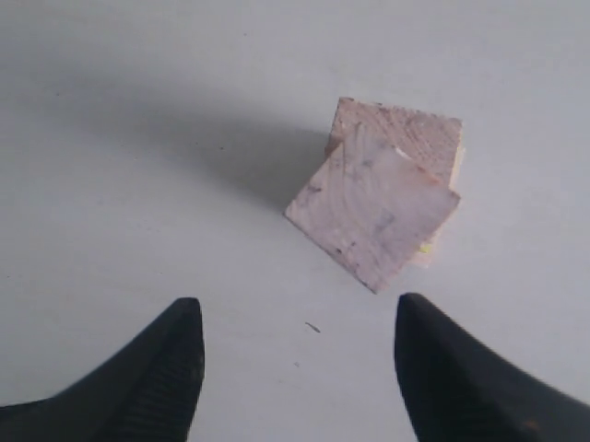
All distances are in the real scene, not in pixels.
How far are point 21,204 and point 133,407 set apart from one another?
41.8 cm

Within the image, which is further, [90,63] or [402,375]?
[90,63]

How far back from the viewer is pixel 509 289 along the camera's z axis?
343 mm

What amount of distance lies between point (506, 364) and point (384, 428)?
0.309 metres

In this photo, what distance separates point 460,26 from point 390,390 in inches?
11.43

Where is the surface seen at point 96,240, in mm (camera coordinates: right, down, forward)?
(-176, 34, 408)

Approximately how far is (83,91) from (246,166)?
0.170m

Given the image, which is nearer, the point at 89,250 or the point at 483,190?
the point at 483,190

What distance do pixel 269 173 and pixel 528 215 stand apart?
20.3 cm

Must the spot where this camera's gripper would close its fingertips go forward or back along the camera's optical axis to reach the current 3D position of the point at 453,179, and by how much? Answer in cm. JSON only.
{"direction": "forward", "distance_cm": 5.6}

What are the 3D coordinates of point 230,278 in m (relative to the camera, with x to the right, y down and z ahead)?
(-0.053, 0.064, 0.384)

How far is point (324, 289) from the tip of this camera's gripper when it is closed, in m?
0.253

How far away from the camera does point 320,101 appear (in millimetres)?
377

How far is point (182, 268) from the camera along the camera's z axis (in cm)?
39.2

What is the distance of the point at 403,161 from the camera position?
0.138m

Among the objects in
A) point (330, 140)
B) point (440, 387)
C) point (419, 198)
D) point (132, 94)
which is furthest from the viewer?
point (132, 94)

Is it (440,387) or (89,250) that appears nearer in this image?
(440,387)

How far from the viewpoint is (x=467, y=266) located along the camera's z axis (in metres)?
0.350

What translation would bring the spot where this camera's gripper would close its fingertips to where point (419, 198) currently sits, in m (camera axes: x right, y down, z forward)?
(0.036, -0.035, 0.017)

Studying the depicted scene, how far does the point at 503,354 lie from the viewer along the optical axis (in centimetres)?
34.2

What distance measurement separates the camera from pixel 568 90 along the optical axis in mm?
343

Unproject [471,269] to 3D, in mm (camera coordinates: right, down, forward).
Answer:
(136, 51, 349)

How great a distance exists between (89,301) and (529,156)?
0.384 meters

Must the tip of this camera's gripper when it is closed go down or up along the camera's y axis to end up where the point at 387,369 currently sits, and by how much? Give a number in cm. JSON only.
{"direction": "down", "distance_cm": 9.7}

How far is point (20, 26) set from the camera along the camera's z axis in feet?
1.420

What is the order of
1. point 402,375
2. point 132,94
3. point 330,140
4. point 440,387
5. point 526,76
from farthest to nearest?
point 132,94
point 526,76
point 330,140
point 402,375
point 440,387

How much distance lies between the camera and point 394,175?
13.9cm
